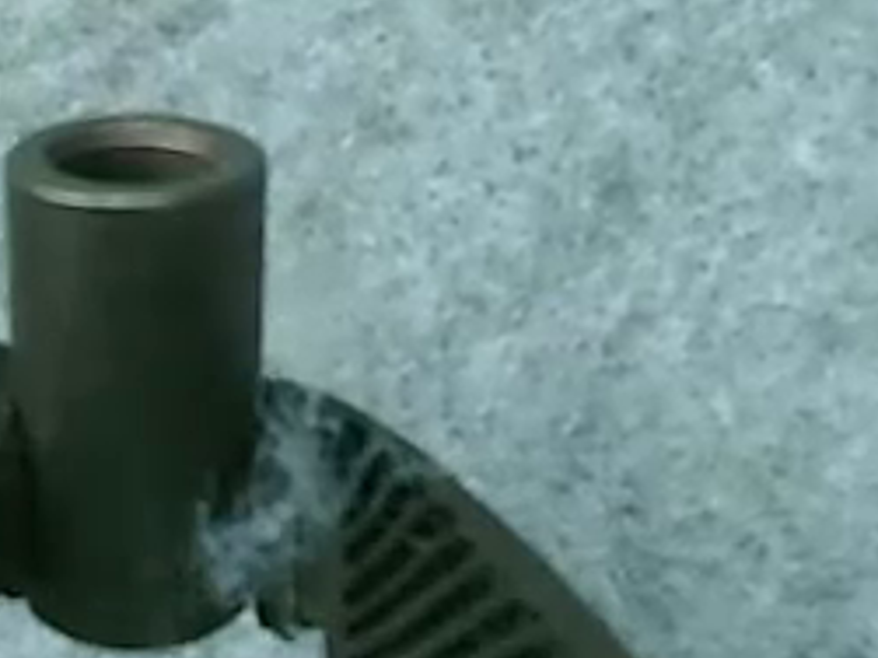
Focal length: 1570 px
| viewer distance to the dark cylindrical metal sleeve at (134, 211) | 10.3 cm |
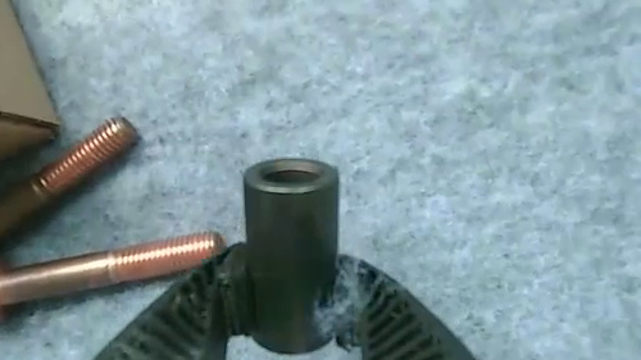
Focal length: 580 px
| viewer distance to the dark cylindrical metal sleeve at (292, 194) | 10.2 cm |
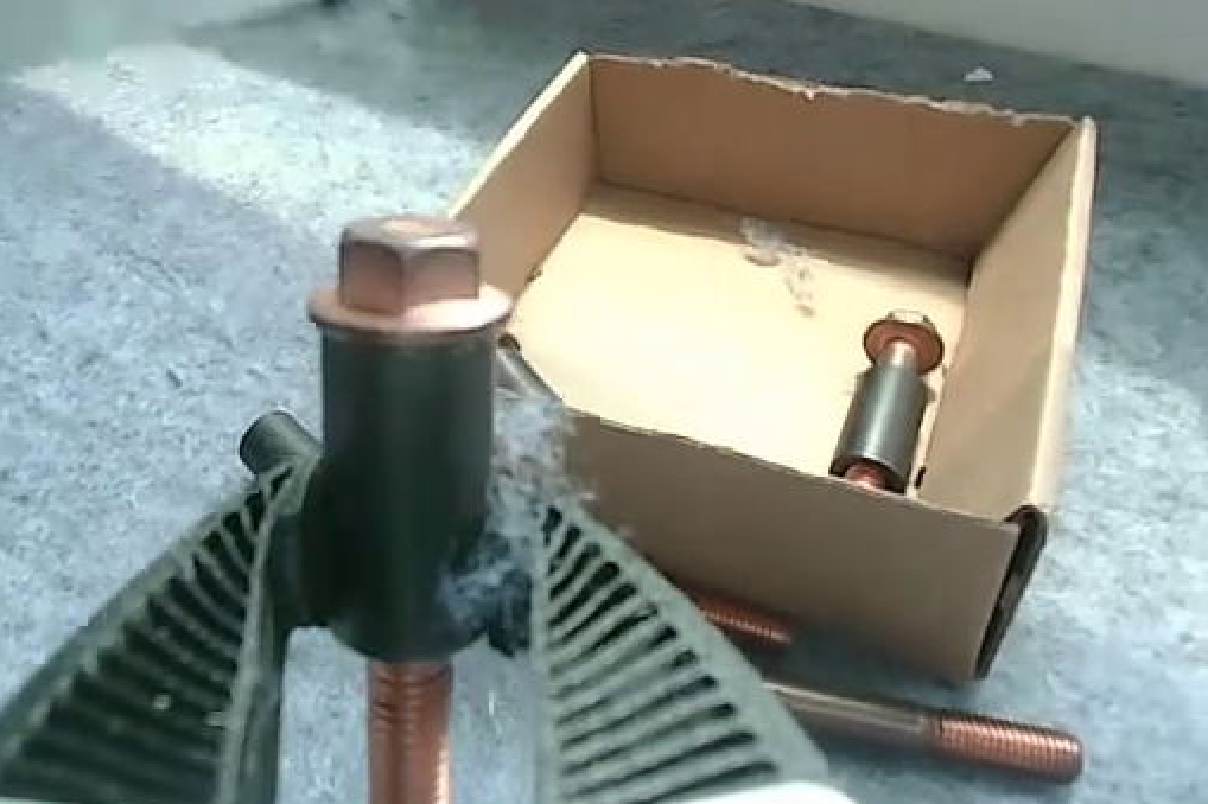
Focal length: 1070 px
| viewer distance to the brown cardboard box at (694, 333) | 31.5 cm |
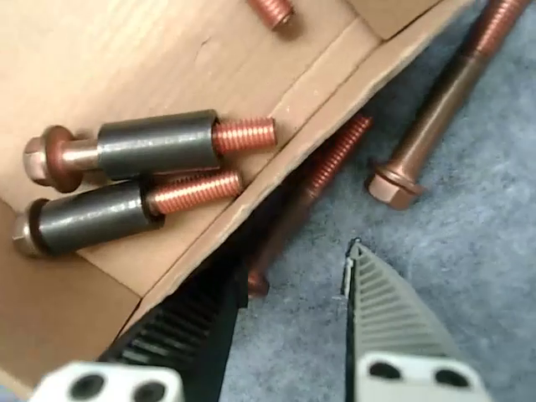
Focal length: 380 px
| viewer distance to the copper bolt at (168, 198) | 11.4 cm |
